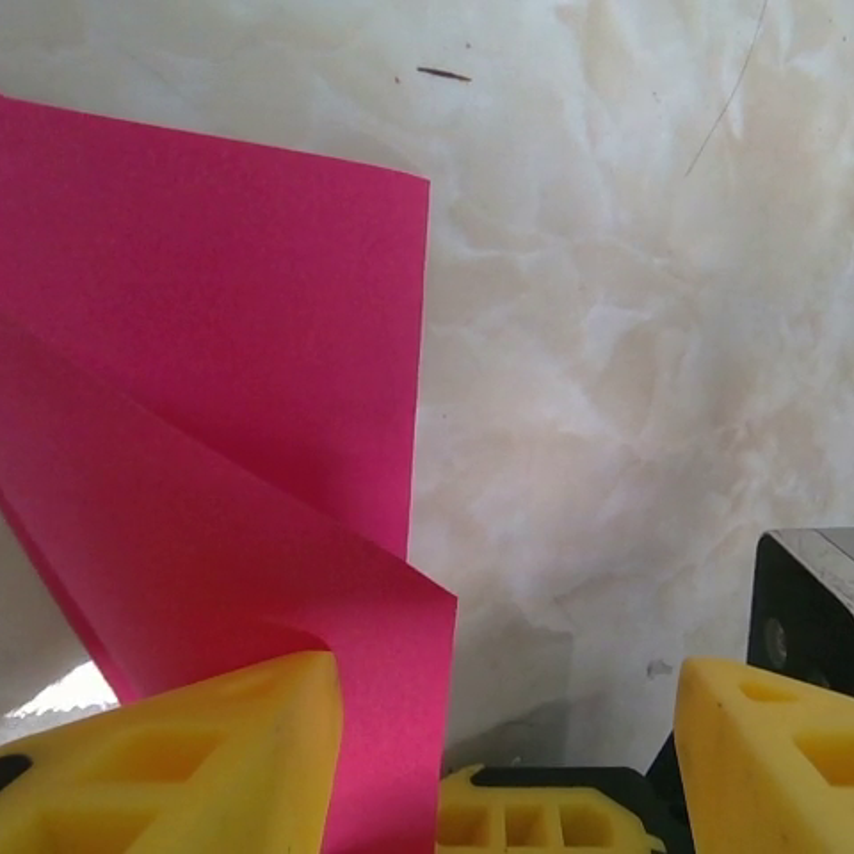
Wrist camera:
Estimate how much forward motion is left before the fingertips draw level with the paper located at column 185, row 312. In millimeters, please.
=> 20
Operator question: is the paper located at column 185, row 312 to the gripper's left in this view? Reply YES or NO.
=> YES
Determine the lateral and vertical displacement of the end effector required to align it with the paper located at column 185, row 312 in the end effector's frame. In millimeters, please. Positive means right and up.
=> [-43, 46]
